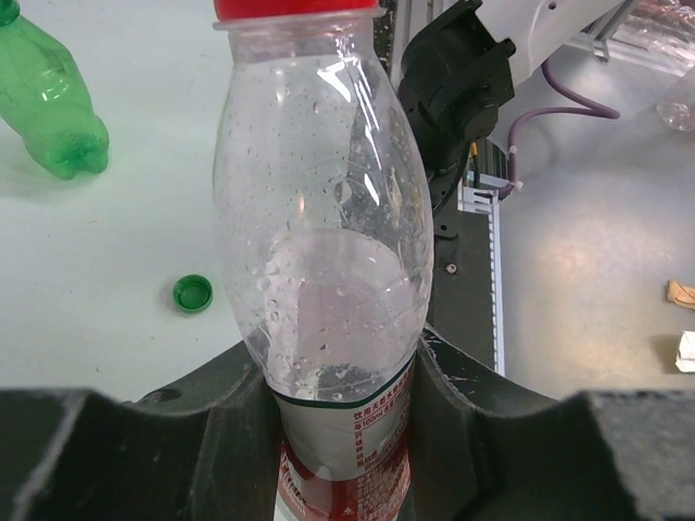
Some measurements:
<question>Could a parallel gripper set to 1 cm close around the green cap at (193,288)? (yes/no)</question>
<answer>no</answer>
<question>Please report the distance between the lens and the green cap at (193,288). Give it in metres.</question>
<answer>0.348 m</answer>
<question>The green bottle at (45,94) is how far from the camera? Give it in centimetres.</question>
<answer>28.8 cm</answer>
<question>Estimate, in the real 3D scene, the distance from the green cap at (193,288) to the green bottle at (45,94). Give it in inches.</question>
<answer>6.7 in</answer>
